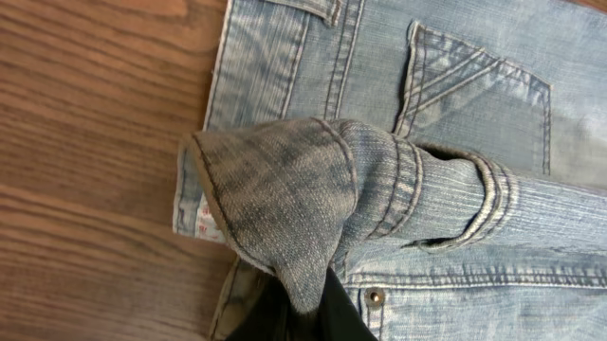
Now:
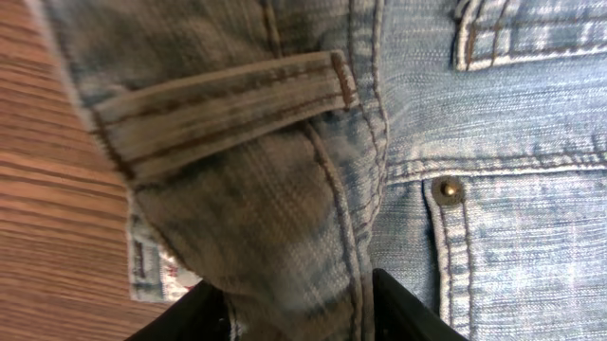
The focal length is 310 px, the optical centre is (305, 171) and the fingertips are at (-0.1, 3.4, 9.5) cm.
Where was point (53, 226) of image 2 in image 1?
[38, 254]
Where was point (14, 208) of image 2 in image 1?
[7, 236]
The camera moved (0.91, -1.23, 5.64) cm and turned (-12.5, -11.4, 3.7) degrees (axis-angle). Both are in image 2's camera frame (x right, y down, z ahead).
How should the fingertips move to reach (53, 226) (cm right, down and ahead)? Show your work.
Same point in image 1: (38, 254)
Lens distortion: small
With the camera's turn undone = (38, 254) rotated by (12.5, 11.4, -3.7) degrees = (140, 191)
Parallax in x = 140 − 53 = 87 px
Pixels from centre = 140 − 305 = -165 px
Depth = (focal length × move right − pixels from centre × move ahead) ÷ parallax = (310 × 0.91 − (-165) × 5.64) ÷ 87 = (282.1 − (-930.6)) ÷ 87 = 1212.7 ÷ 87 = 13.9 cm
Right of the camera ≈ -11.5 cm
Down from the camera ≈ 2.5 cm
From the fingertips = (right, down, depth) − fingertips = (-11.5, 2.5, 13.9) − (-0.1, 3.4, 9.5) = (-11.4, -0.9, 4.4) cm
Would closing now pinch that exact spot? no
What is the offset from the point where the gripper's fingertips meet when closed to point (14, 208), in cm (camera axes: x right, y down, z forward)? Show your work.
Same point in image 1: (7, 236)
Lens distortion: small
With the camera's turn undone = (7, 236) rotated by (12.5, 11.4, -3.7) degrees = (115, 177)
Parallax in x = 115 − 14 = 101 px
Pixels from centre = 115 − 305 = -190 px
Depth = (focal length × move right − pixels from centre × move ahead) ÷ parallax = (310 × 0.91 − (-190) × 5.64) ÷ 101 = (282.1 − (-1071.6)) ÷ 101 = 1353.7 ÷ 101 = 13.4 cm
Right of the camera ≈ -12.8 cm
Down from the camera ≈ 1.6 cm
From the fingertips = (right, down, depth) − fingertips = (-12.8, 1.6, 13.4) − (-0.1, 3.4, 9.5) = (-12.7, -1.8, 3.9) cm
Would closing now pinch that exact spot? no
